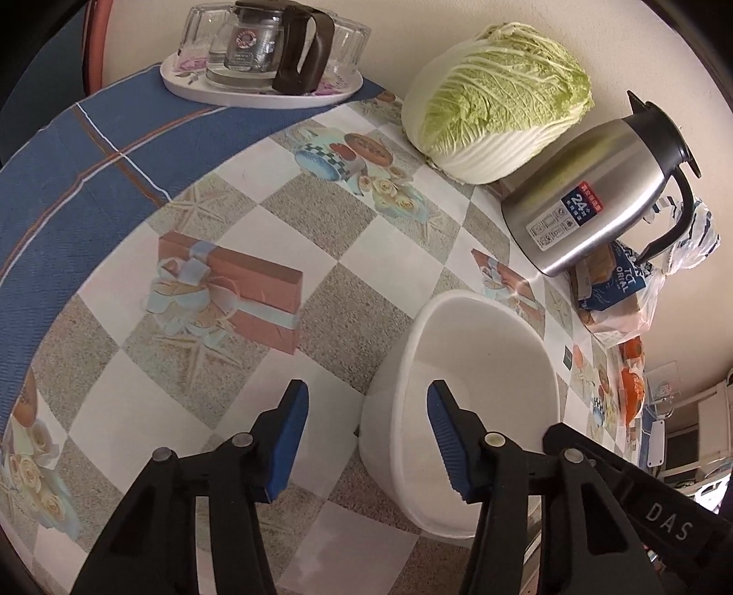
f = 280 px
In the real scene, point column 405, row 419 and point column 539, row 417 are separated by 8.0 cm, point to point.
From the lens, point column 210, row 111 is about 18.2 cm away.
Comparing point column 321, row 450 with point column 405, row 419, the object at greater depth is point column 405, row 419.
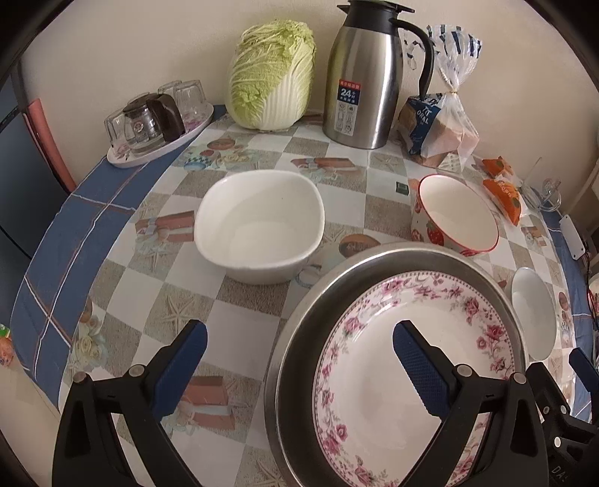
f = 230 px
In the real scene, point column 256, row 290 and point column 201, row 198 are separated by 15.6 cm, point to point.
From the lens, point column 485, row 310 is about 15.0 cm away.
Comparing point column 287, row 257 with point column 258, row 400, the object at greater depth is point column 287, row 257.
